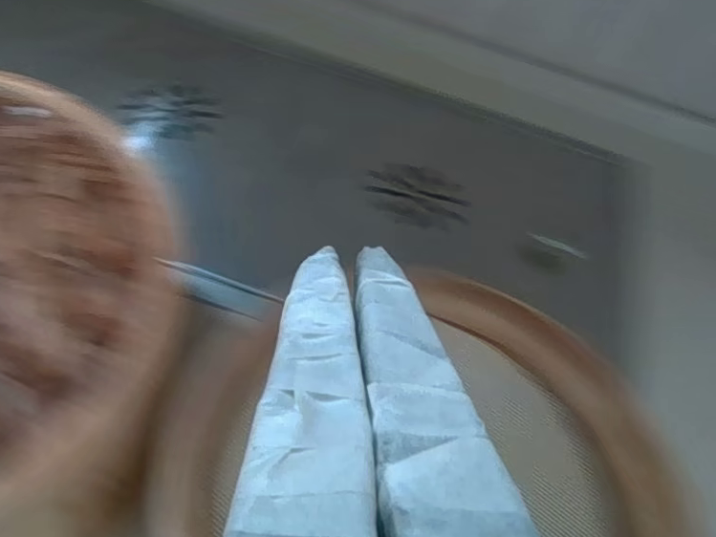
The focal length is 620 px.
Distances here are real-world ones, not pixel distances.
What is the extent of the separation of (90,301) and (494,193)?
18.35 inches

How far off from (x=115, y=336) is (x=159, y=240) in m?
0.059

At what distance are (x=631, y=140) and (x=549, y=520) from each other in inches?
20.76

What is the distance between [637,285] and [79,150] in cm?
51.3

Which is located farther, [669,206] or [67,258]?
[669,206]

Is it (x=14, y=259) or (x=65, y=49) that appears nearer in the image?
(x=14, y=259)

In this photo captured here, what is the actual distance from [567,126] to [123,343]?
0.604 meters

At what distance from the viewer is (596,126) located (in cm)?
74.6

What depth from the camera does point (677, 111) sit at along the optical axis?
2.484 feet

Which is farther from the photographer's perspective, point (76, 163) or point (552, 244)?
point (552, 244)

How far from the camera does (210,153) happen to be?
60.9 cm

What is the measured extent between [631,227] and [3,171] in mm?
585

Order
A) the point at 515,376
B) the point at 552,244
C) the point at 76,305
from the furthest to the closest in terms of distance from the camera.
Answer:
the point at 552,244
the point at 515,376
the point at 76,305

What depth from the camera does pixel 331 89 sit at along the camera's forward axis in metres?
0.699

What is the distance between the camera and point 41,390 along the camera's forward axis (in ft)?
0.861

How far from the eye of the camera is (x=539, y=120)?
2.380ft

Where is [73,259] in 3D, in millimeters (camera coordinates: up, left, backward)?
(5, 144, -298)

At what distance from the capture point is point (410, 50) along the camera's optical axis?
74.2 cm

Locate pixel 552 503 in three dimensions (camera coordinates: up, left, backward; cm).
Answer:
(-13.4, -11.0, -36.0)

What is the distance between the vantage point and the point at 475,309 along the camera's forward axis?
0.401 meters

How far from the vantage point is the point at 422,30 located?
2.420 ft

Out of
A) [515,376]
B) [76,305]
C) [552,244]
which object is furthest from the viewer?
[552,244]

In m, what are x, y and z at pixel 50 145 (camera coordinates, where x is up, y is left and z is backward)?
(0.069, 0.174, -0.331)
